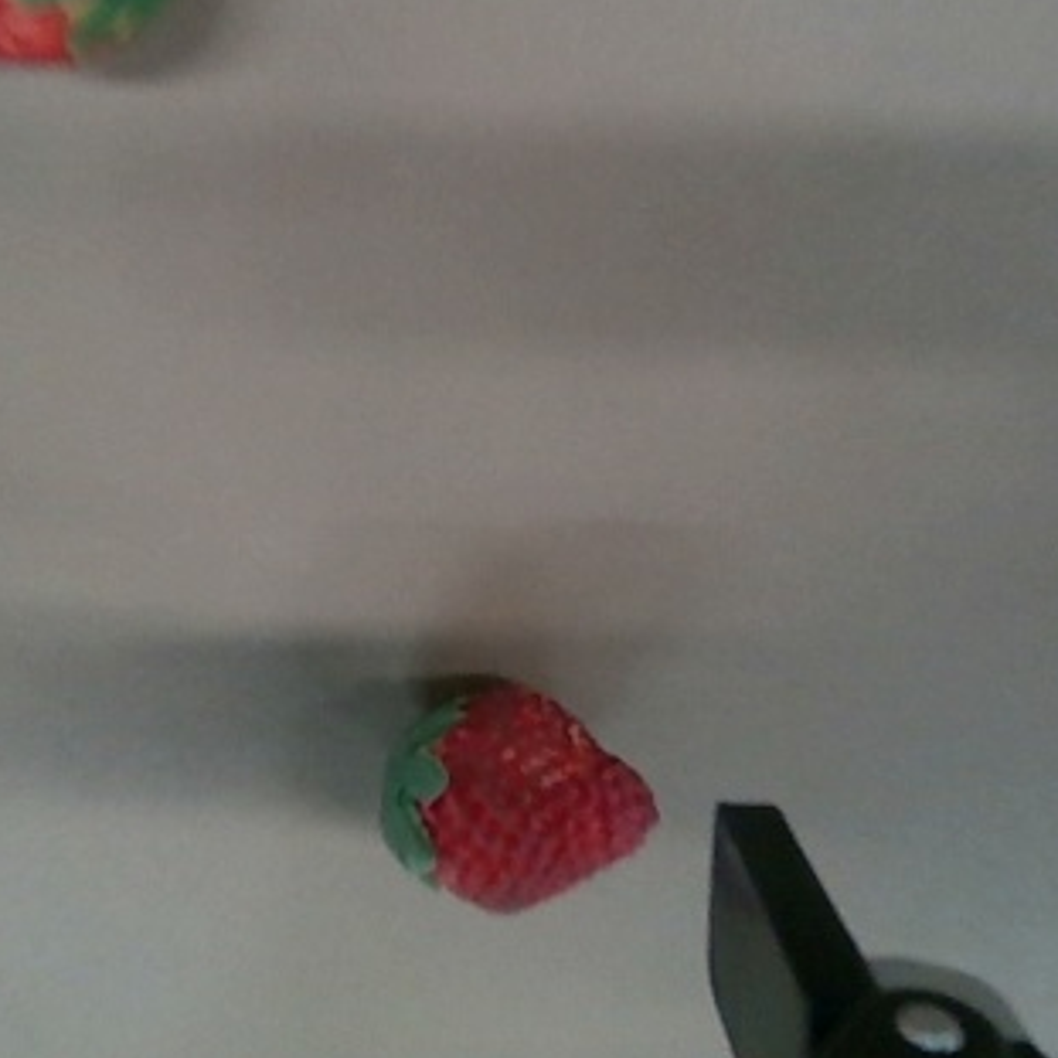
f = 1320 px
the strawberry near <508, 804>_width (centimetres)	3
